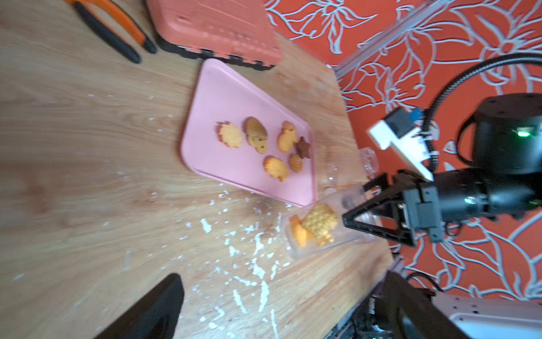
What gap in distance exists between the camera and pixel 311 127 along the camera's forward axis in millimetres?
578

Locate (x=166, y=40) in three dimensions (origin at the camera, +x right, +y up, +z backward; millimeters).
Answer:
(-156, 181, -315)

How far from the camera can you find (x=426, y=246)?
681mm

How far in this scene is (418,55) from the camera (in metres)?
0.68

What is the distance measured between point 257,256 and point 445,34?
846 millimetres

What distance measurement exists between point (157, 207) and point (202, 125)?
0.14m

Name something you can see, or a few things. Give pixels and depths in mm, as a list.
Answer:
- pink tray (225, 92): 396 mm

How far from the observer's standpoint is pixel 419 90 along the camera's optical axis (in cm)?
68.4

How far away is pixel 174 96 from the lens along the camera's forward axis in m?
0.33

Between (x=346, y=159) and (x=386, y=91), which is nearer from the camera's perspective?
(x=346, y=159)

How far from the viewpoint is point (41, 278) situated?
0.632 ft

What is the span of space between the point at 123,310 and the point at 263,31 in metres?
0.49

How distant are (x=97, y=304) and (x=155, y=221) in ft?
0.28

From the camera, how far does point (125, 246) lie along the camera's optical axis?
9.30 inches

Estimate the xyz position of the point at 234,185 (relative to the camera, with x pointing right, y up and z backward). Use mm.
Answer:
(-59, -25, -346)

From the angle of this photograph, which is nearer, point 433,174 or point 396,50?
point 433,174

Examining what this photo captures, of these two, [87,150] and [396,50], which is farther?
[396,50]

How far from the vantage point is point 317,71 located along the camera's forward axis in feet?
2.35
